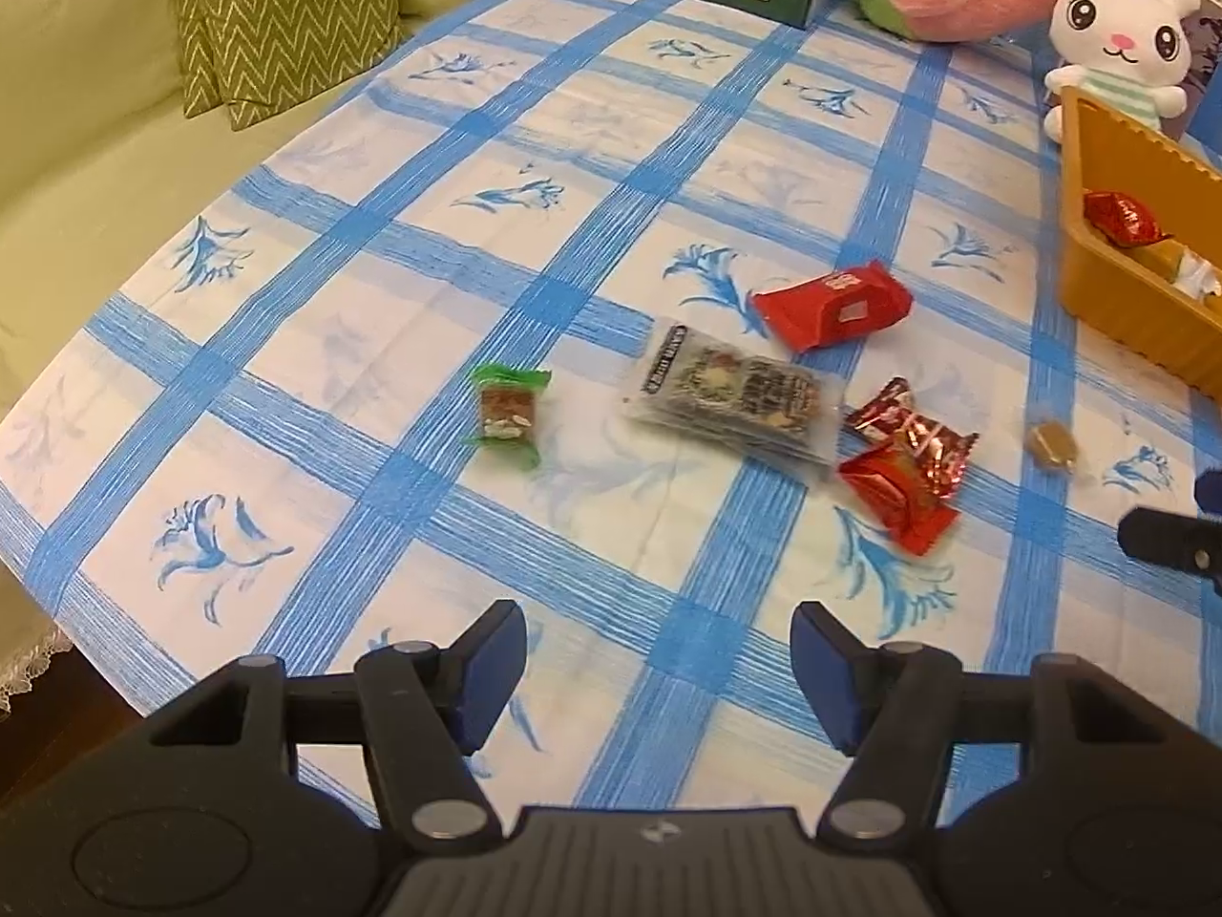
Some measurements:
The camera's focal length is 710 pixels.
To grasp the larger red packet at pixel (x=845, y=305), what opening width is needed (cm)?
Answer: Close to 3.1 cm.
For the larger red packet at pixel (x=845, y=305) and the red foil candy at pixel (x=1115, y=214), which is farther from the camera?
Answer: My answer is the red foil candy.
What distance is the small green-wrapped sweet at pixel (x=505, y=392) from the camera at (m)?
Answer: The depth is 0.267 m.
